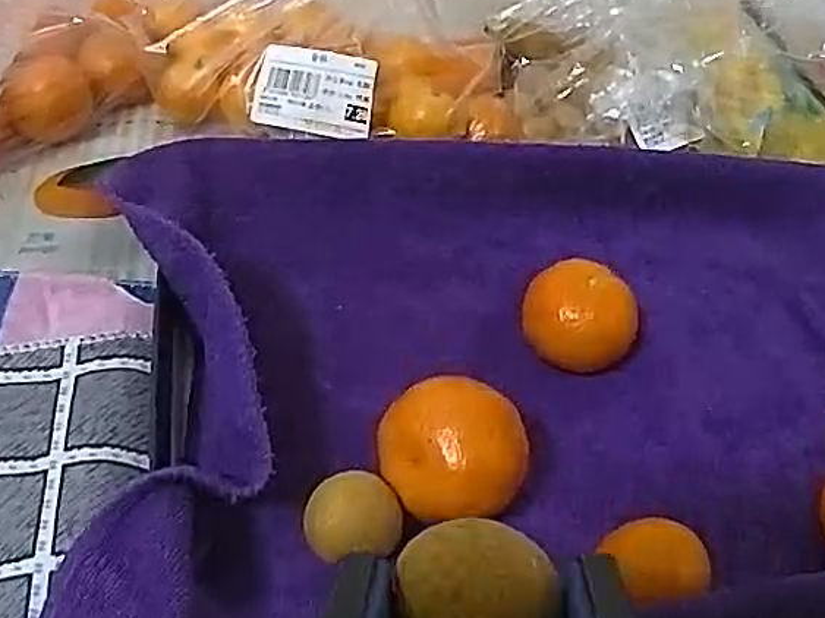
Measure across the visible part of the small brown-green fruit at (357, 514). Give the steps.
Real size ≈ 2.7 cm
Edges: (304, 523), (401, 507)
Size in pixels = √((401 - 304)² + (523 - 507)²) = 98 px
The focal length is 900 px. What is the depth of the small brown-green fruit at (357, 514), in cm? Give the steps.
Distance = focal length × real size / size in pixels = 900 × 2.7 / 98 = 24.8 cm
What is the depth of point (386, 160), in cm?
34.4
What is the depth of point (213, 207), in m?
0.32
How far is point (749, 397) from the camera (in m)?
0.33
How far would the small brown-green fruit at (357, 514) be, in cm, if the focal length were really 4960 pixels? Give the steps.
Distance = focal length × real size / size in pixels = 4960 × 2.7 / 98 = 136.7 cm
